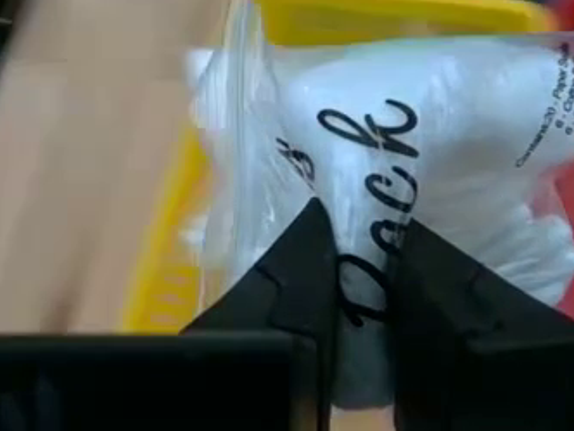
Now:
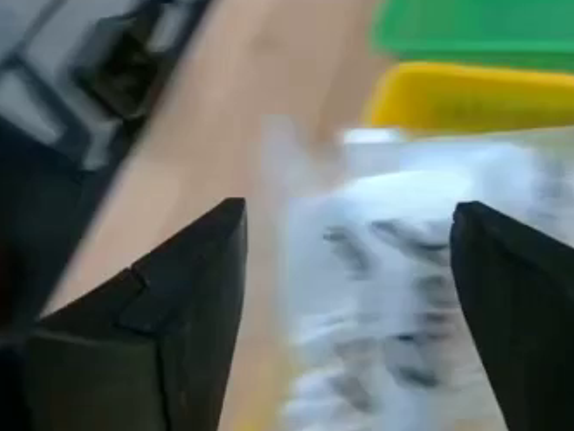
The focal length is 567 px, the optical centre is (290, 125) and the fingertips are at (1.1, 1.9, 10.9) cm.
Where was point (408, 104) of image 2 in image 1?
[263, 13]
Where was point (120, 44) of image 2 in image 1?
out of view
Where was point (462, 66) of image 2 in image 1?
out of view
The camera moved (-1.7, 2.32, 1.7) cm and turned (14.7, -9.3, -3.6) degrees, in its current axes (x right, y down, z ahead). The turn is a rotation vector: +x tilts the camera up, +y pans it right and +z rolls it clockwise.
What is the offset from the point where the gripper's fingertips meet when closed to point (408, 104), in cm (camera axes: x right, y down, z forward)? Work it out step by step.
Same point in image 1: (263, 13)
Lens distortion: small
Without the rotation = (263, 13) rotated by (-14.7, 9.3, 3.6) degrees = (358, 161)
Shift in y = 161 - 104 = 57 px
Pixels from centre = 161 - 125 = 36 px
Depth = (focal length * move down - pixels from centre * move ahead) / shift = (567 * 2.32 - 36 * 1.7) / 57 = (1315.44 - 61.2) / 57 = 1254.24 / 57 = 22.0 cm
Right of the camera = (x - centre x) * depth / focal length = (408 - 290) * 22.0 / 567 = 4.6 cm
Down from the camera = (y - centre y) * depth / focal length = (104 - 125) * 22.0 / 567 = -0.8 cm
From the fingertips = (right, down, depth) - fingertips = (4.6, -0.8, 22.0) - (1.1, 1.9, 10.9) = (3.5, -2.7, 11.1) cm
Between the fingers? no
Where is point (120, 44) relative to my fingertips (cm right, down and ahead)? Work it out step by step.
Same point in image 1: out of view, so can't triangulate
Estimated depth ~ 30.4 cm
Right of the camera = (x - centre x) * depth / focal length = (120 - 290) * 30.4 / 567 = -9.1 cm
Down from the camera = (y - centre y) * depth / focal length = (44 - 125) * 30.4 / 567 = -4.3 cm
From the fingertips = (right, down, depth) - fingertips = (-9.1, -4.3, 30.4) - (1.1, 1.9, 10.9) = (-10.2, -6.2, 19.5) cm
Between the fingers? no
